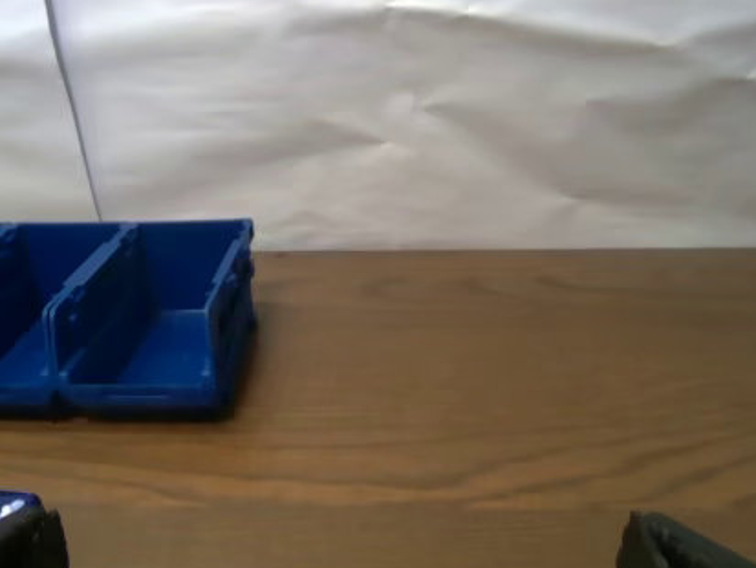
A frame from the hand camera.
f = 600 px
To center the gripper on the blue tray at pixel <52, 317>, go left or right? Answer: Left.
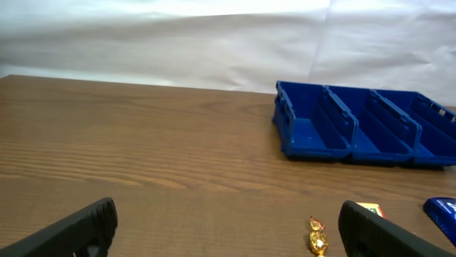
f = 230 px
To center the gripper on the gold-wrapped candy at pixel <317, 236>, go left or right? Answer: Right.
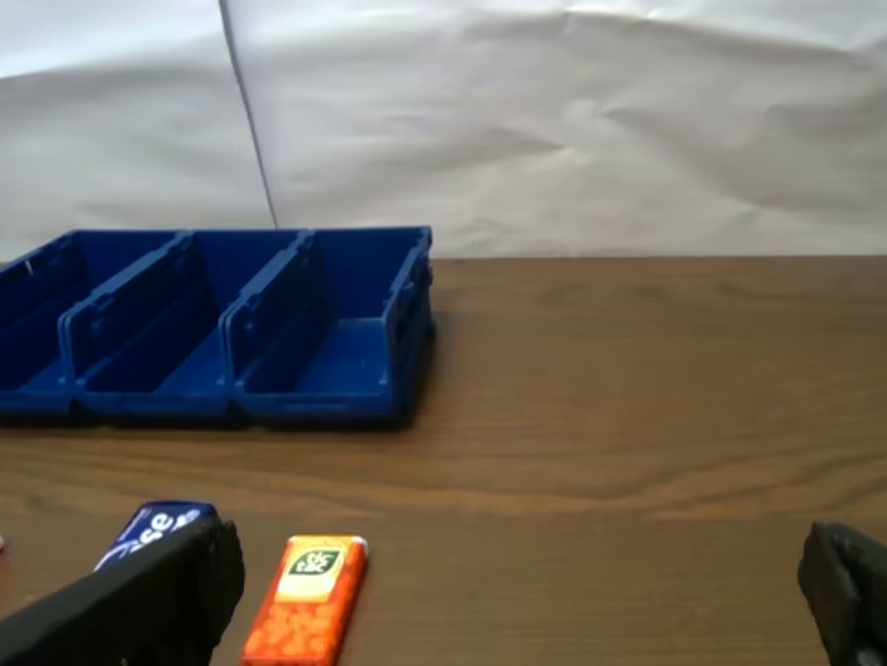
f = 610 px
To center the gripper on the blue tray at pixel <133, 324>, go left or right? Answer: Left.
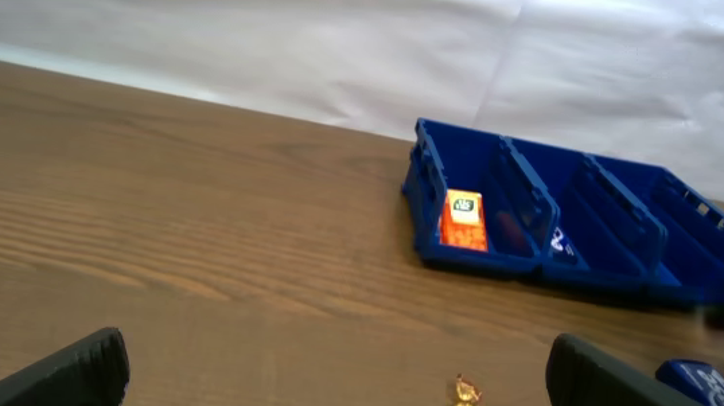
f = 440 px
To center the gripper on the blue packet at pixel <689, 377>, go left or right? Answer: Right.
